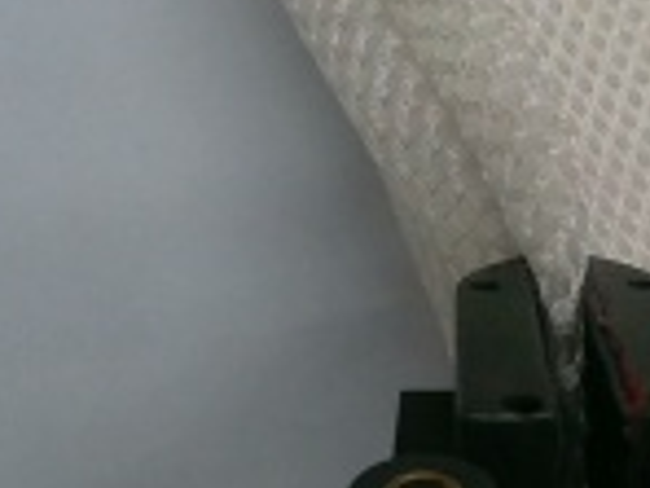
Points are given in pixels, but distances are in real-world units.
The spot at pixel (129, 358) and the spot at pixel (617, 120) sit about eighty-five millimetres from each other.
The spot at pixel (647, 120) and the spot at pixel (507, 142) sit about forty-eight millimetres from each other.
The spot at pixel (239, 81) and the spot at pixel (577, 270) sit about sixty-four millimetres from each other.
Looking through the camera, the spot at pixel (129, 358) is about one hundred twenty-eight millimetres away.
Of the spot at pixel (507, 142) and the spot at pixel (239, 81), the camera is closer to the spot at pixel (507, 142).
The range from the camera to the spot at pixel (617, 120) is one hundred fifty-three millimetres.
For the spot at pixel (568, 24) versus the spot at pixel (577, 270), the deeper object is the spot at pixel (568, 24).
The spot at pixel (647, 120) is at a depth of one hundred fifty-four millimetres.
